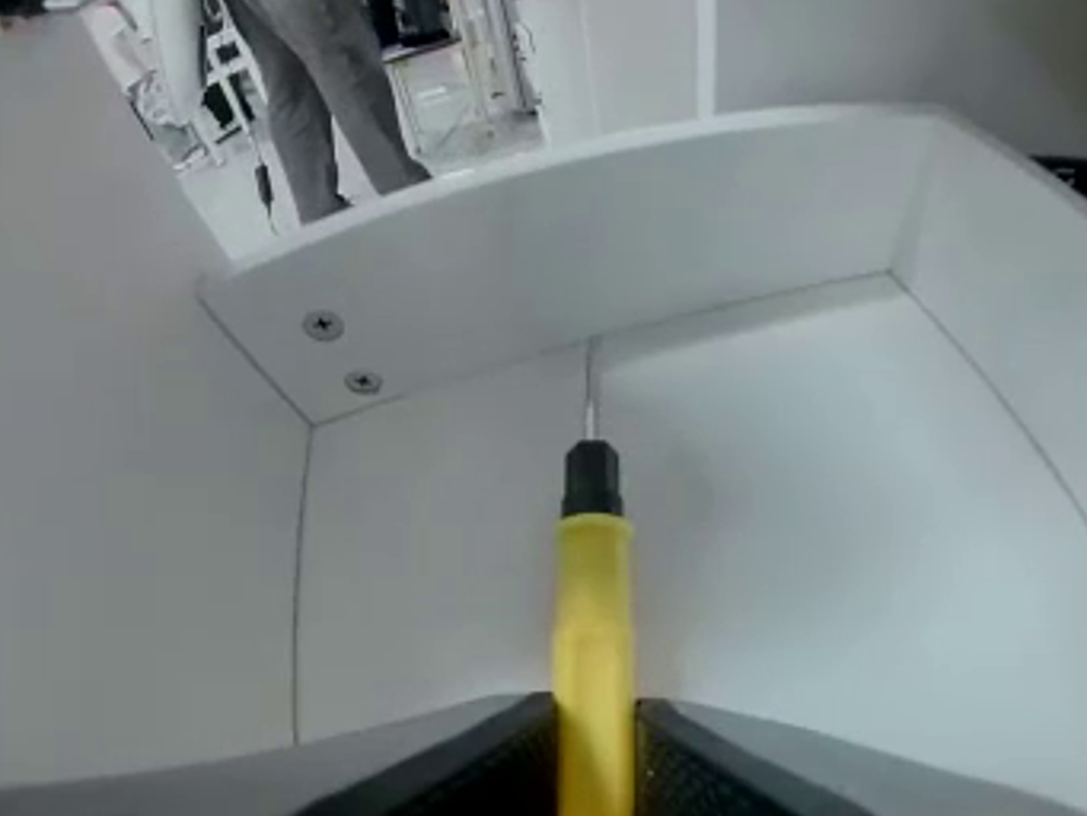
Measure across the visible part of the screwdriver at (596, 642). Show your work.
Physical size ~ 1.9 cm
Opposite edges: (553, 642), (632, 642)
Apparent size = 632 - 553 = 79 px
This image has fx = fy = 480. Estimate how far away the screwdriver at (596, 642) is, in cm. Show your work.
Distance = focal length * physical size / apparent size = 480 * 1.9 / 79 = 11.5 cm
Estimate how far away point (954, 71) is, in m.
0.152
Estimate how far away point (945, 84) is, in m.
0.156
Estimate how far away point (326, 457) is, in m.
0.176
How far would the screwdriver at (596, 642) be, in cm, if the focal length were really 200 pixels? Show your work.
Distance = focal length * physical size / apparent size = 200 * 1.9 / 79 = 4.8 cm
